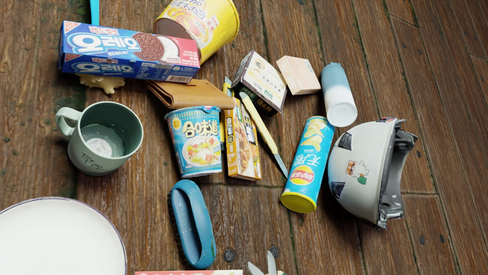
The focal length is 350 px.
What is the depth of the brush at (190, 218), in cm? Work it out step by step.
Edge pixels: (182, 179), (205, 268)
Actual size across the line of sight ≈ 14.5 cm
Size in pixels = √((205 - 182)² + (268 - 179)²) = 92 px
Depth = focal length · actual size / size in pixels = 350 · 14.5 / 92 = 55.2 cm
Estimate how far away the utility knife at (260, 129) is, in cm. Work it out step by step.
Edge pixels: (240, 91), (288, 175)
Actual size across the line of sight ≈ 19.7 cm
Size in pixels = √((288 - 240)² + (175 - 91)²) = 97 px
Depth = focal length · actual size / size in pixels = 350 · 19.7 / 97 = 71.1 cm
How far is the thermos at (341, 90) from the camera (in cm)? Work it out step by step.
Edge pixels: (326, 65), (345, 126)
Actual size across the line of sight ≈ 15.2 cm
Size in pixels = √((345 - 326)² + (126 - 65)²) = 64 px
Depth = focal length · actual size / size in pixels = 350 · 15.2 / 64 = 83.1 cm
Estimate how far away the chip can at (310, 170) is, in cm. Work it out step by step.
Edge pixels: (326, 118), (294, 211)
Actual size across the line of sight ≈ 21.0 cm
Size in pixels = √((326 - 294)² + (211 - 118)²) = 98 px
Depth = focal length · actual size / size in pixels = 350 · 21.0 / 98 = 75.0 cm
